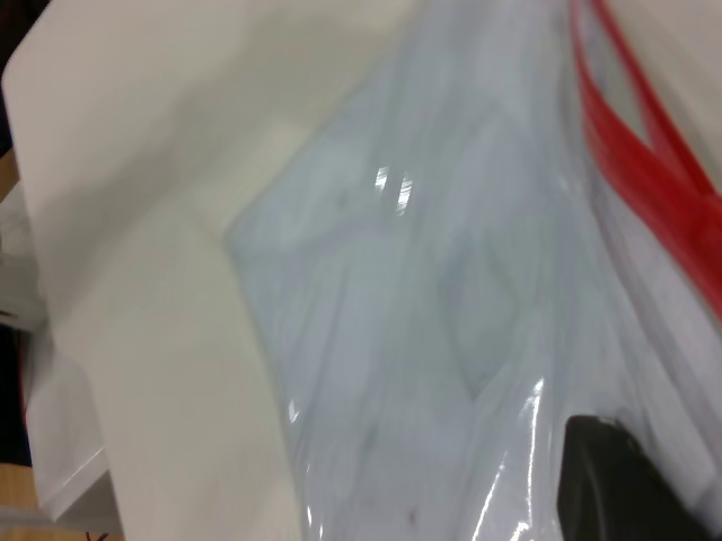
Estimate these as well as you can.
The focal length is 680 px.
Operator: distance camera the spot at column 593, row 458
Measure in millimeters. Digits only.
Robot: 106
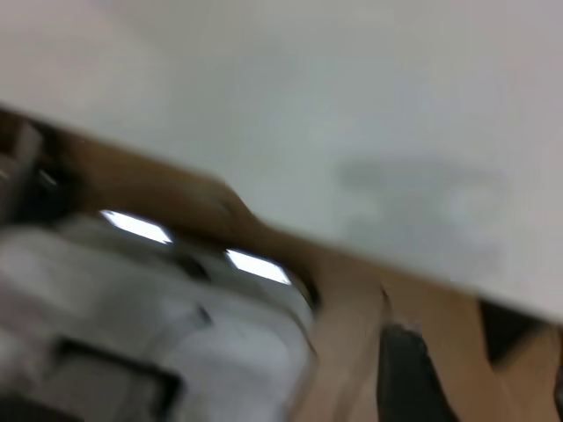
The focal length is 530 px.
Operator: distance camera the spot at column 420, row 409
Measure in millimeters. Digits only.
Robot: 87
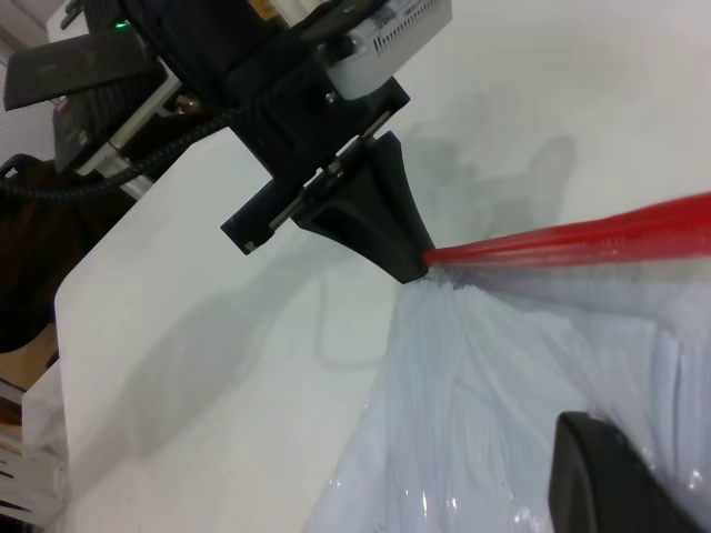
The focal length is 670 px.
Operator: distance camera the spot at column 679, row 42
Measure in millimeters. Digits only.
Robot: 393
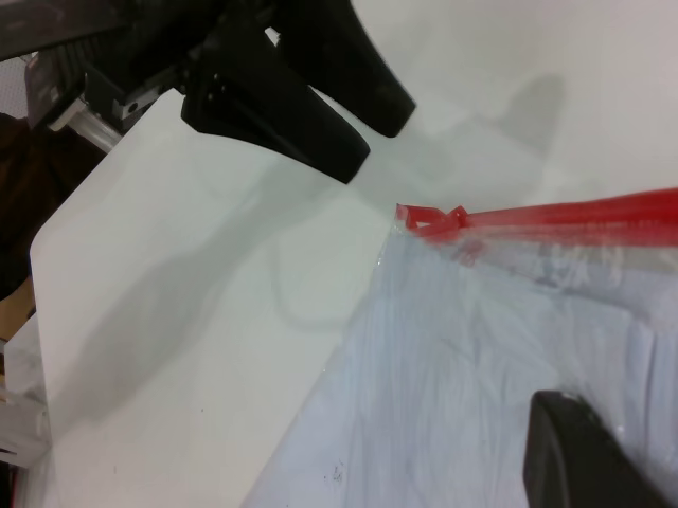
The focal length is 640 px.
Operator: distance camera the spot at column 128, row 234
Measure in millimeters. Digits only.
Robot: 615
